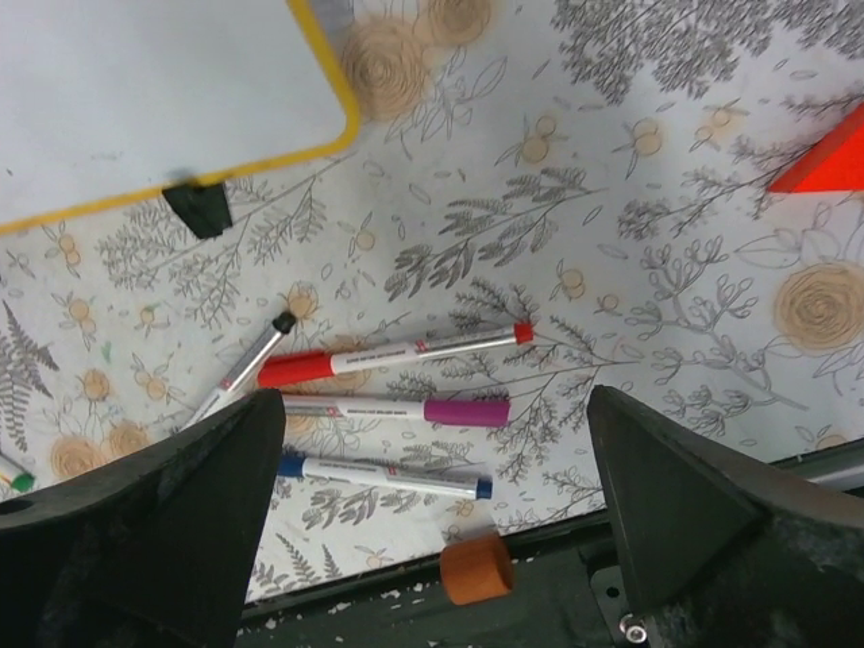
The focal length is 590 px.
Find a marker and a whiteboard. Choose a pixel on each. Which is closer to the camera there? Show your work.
Marker: pixel (312, 365), depth ≈ 29.2 cm
Whiteboard: pixel (49, 107), depth ≈ 22.7 cm
Comparison: 22.7 < 29.2
Closer to the camera: whiteboard
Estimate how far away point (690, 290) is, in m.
0.259
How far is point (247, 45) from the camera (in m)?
0.213
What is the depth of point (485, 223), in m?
0.269
